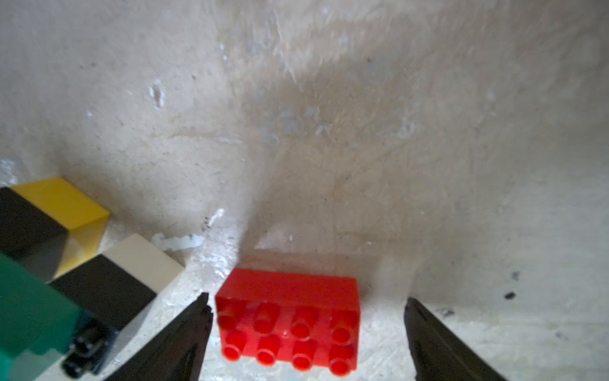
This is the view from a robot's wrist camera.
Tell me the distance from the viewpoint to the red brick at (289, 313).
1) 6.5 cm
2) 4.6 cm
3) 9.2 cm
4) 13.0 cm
3
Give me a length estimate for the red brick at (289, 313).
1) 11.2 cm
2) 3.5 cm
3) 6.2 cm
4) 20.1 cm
3
